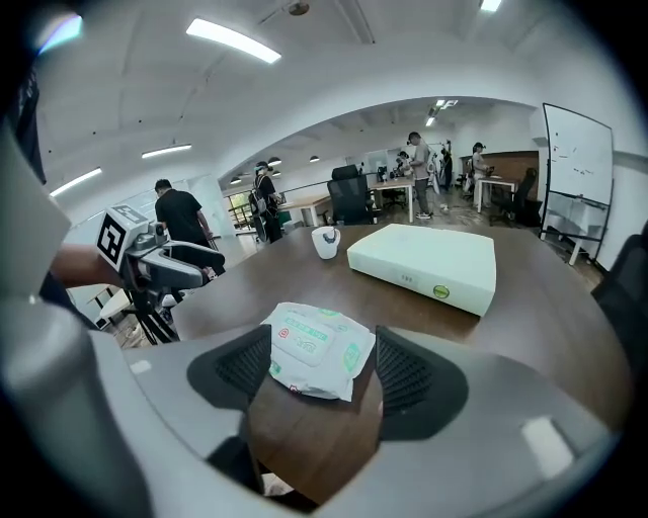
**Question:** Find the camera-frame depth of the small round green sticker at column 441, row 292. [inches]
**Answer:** Its depth is about 9.4 in.

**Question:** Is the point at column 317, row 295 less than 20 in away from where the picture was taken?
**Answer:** Yep

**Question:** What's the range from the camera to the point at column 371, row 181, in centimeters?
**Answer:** Maybe 333.6 cm.

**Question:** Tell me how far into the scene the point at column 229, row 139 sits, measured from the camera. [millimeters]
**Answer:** The point at column 229, row 139 sits about 3580 mm away.

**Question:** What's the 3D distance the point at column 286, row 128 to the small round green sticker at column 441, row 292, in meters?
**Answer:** 3.993 m or so.

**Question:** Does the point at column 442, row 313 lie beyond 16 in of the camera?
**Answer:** Nope

